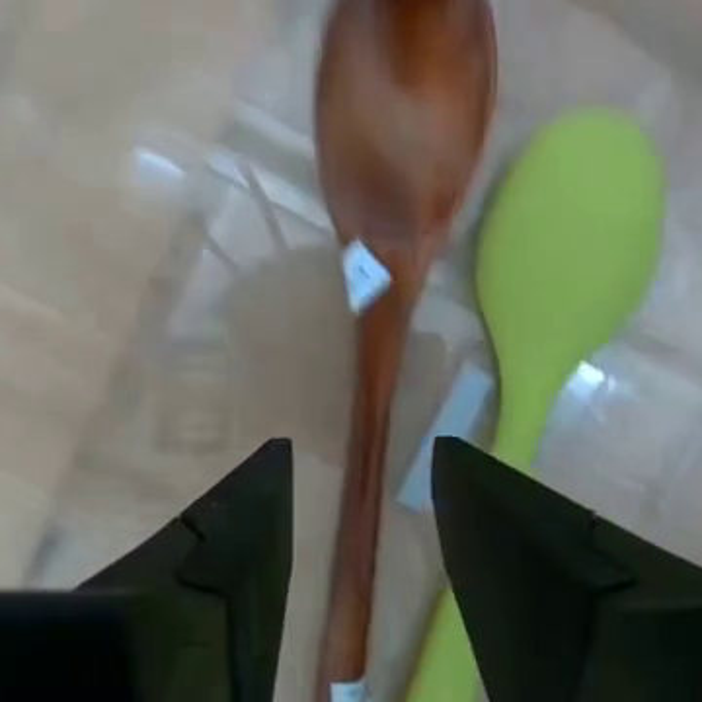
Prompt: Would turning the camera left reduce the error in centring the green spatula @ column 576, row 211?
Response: no

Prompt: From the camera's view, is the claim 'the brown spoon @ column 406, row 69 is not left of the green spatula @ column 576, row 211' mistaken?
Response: yes

